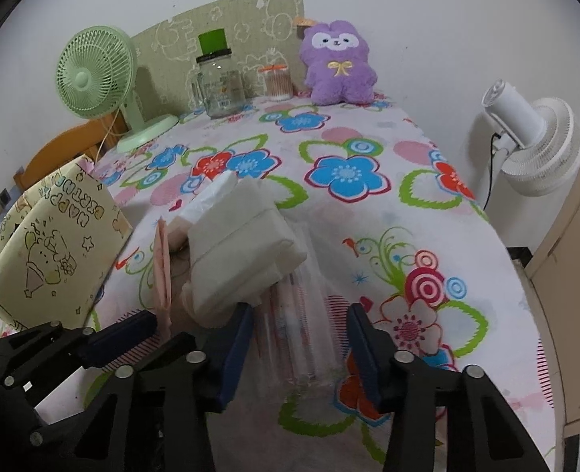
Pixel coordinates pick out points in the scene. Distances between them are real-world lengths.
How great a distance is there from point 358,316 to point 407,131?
0.992 ft

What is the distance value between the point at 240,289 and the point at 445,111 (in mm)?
682

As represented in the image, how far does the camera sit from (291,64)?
0.480 m

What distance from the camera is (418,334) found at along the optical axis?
116 millimetres

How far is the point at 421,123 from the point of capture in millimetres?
538

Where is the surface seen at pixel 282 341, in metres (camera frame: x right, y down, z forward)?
(-0.004, 0.049, 0.108)

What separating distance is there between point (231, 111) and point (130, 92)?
0.260 metres

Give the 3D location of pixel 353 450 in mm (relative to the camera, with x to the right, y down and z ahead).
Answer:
(29, 100, 80)

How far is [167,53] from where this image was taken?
448mm

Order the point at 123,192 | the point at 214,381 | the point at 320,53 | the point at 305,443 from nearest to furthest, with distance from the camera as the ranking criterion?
1. the point at 214,381
2. the point at 305,443
3. the point at 123,192
4. the point at 320,53

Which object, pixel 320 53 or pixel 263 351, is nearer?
pixel 263 351

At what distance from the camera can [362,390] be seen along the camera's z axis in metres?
0.101

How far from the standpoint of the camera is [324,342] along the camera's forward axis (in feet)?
0.328

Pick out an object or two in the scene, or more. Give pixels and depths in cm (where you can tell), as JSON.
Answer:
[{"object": "clear plastic pack", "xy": [301, 313]}, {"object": "yellow cartoon gift bag", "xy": [48, 253]}, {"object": "pink flat pack", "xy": [163, 269], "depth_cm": 14.3}, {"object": "white fan", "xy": [538, 144]}, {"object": "wooden chair", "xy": [60, 152]}, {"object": "purple plush", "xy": [337, 64], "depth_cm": 36.6}]

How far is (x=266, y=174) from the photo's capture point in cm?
25.1

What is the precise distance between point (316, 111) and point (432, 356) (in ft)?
1.303

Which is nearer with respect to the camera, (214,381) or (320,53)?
(214,381)

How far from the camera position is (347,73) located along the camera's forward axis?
369 millimetres
